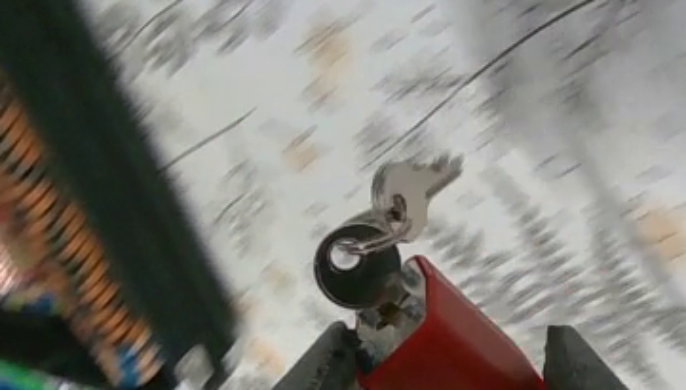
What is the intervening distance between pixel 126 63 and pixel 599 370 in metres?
0.199

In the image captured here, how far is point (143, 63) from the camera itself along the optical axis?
0.264 m

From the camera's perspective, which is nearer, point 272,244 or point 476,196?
point 476,196

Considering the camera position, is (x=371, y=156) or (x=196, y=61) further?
(x=196, y=61)

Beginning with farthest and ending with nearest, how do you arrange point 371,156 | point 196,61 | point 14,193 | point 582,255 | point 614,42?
point 14,193 > point 196,61 > point 371,156 > point 582,255 > point 614,42

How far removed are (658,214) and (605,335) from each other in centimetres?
4.5

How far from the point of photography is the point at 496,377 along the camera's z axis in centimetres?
13.4

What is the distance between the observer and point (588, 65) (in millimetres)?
173

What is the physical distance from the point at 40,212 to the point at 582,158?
0.174 m

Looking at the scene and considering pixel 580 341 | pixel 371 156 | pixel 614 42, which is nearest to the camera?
pixel 580 341

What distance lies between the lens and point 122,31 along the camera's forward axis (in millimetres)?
261

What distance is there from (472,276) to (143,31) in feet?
0.396

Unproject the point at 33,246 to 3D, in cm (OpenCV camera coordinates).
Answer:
(-10.1, 1.7, 28.7)

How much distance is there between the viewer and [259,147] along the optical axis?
25.4cm

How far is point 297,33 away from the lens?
21.9 cm

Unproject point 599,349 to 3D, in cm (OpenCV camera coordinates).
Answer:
(7.1, 4.2, 21.7)

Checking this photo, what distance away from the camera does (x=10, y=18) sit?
9.63 inches

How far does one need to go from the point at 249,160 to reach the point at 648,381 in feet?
0.444

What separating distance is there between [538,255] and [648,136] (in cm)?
5.1

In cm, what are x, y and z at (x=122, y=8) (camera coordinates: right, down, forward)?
(-6.3, -5.4, 25.5)

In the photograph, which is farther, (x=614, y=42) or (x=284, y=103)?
(x=284, y=103)

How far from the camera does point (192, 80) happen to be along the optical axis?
0.255m

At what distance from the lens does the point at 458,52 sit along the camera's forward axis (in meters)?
0.192
